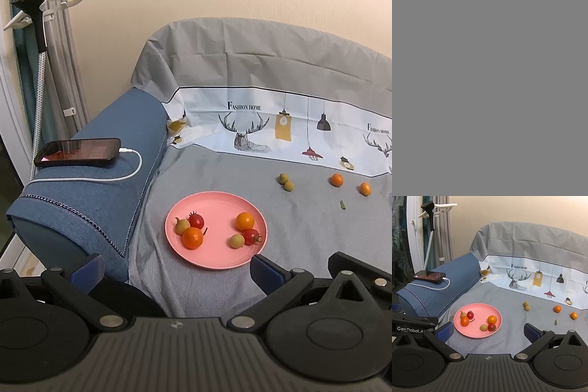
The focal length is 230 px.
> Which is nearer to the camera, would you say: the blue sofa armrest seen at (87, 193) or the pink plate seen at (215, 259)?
The blue sofa armrest.
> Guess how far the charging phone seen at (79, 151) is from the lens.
35.5 centimeters.
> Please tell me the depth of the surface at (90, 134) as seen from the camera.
43.7 centimeters.
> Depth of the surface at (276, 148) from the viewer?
70.1 centimeters.
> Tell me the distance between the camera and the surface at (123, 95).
67.4 centimeters.
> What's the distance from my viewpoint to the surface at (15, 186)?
89.0 centimeters.
